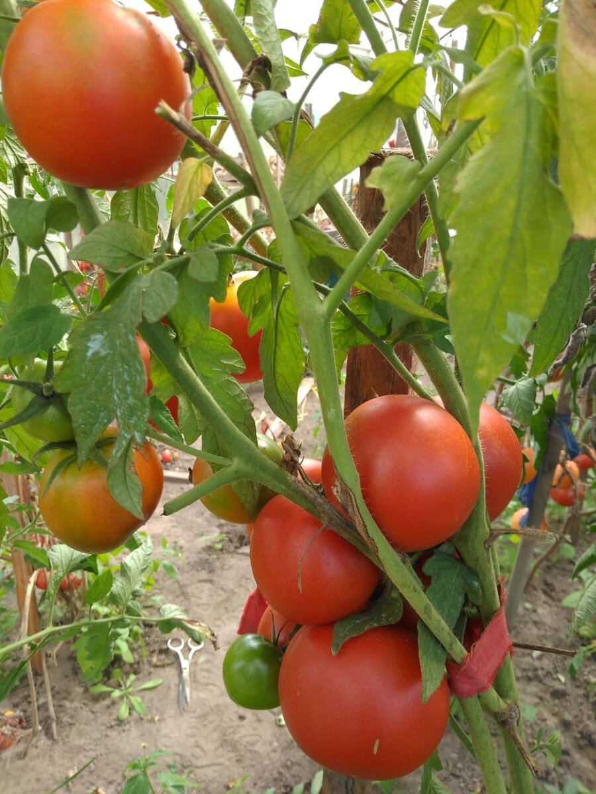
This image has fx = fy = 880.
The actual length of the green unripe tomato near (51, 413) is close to 1.9 in.
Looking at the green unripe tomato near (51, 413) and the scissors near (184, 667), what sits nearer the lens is the green unripe tomato.
